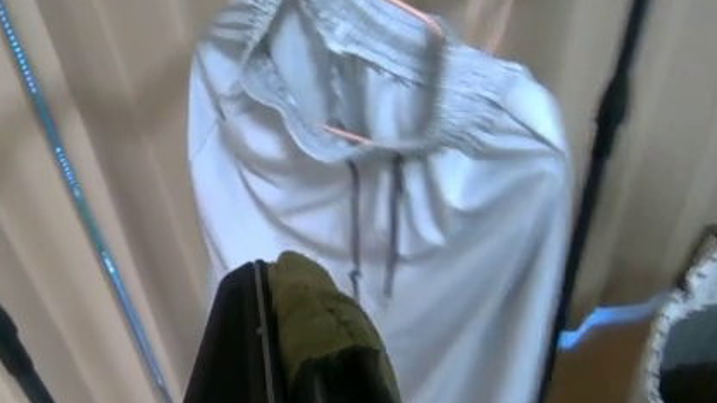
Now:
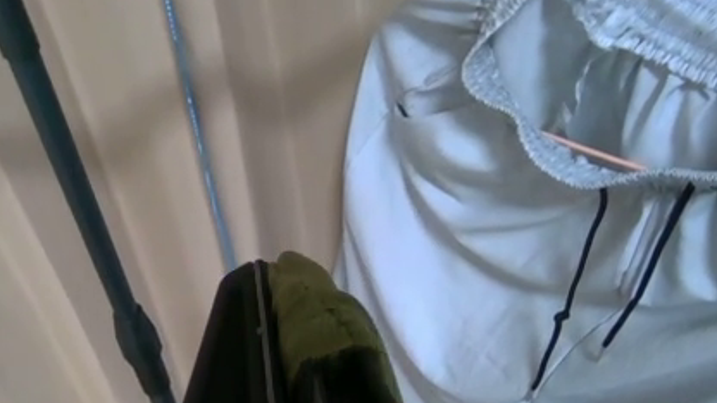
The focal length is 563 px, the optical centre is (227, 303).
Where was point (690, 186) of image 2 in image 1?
[397, 155]
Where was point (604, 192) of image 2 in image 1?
[353, 166]
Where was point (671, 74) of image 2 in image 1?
[384, 71]
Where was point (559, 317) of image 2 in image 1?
[354, 276]
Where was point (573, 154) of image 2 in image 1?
[333, 138]
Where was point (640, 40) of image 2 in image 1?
[361, 46]
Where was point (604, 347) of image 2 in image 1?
[387, 296]
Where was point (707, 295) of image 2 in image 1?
[438, 240]
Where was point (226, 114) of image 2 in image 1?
[77, 129]
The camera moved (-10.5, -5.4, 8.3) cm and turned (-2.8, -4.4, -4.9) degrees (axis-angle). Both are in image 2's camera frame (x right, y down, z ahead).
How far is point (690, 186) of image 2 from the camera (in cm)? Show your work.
In image 1: (397, 155)
Lens distortion: too large to triangulate
Depth ~ 34.0 cm
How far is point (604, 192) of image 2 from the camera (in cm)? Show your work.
In image 1: (353, 166)
Lens distortion: small
Corrected for the turn = (353, 166) rotated by (2.8, 4.4, 4.9) degrees = (414, 147)
Shift in x = 414 - 604 = -190 px
Pixels from centre = 414 - 227 = 187 px
Depth = (focal length * move right - pixels from centre * move ahead) / shift = (563 * (-10.5) - 187 * 8.3) / (-190) = (-5911.5 - 1552.1) / (-190) = -7463.6 / (-190) = 39.3 cm
